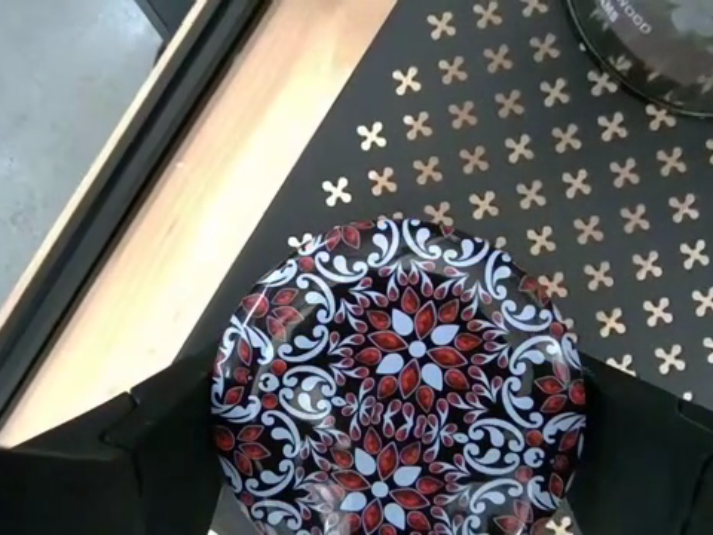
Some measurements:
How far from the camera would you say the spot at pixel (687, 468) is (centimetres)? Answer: 6.3 cm
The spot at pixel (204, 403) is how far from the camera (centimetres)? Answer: 7.9 cm
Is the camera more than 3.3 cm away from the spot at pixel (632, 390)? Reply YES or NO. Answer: YES
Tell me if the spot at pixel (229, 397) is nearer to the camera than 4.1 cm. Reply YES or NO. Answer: NO
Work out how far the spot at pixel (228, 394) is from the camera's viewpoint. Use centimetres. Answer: 7.9 cm
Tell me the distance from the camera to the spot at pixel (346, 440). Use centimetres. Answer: 7.9 cm
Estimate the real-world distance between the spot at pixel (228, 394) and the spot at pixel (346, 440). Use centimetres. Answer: 2.1 cm
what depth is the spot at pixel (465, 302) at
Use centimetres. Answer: 7.9 cm
